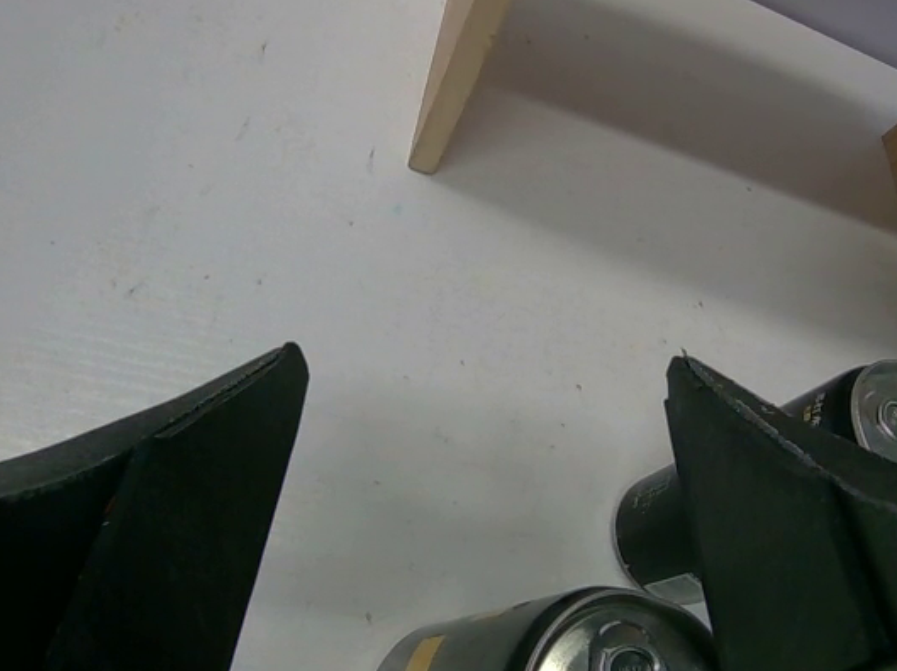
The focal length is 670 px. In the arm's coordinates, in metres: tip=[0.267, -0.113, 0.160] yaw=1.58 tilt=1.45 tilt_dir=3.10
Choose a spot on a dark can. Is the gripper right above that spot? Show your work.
Dark can: pixel (597, 639)
Spot straight below the gripper: (349, 513)
Offset right in the picture: about 0.032 m
Offset up in the picture: about -0.053 m
Picture right, in the arm's axes = (cos(yaw), sin(yaw)) = (cos(1.58), sin(1.58)) = (-0.009, 1.000)
Picture up, in the arm's axes = (-sin(yaw), cos(yaw)) = (-1.000, -0.009)
Move = offset right * picture right + offset up * picture up = 0.032 * (-0.009, 1.000) + (-0.053) * (-1.000, -0.009) = (0.053, 0.032) m
New position = tip + move = (0.267, -0.113) + (0.053, 0.032) = (0.320, -0.081) m
Length of the move = sqrt(0.053^2 + 0.032^2) = 0.062 m
Lined up (within 0.02 m)? 0.062 >= 0.02, so no
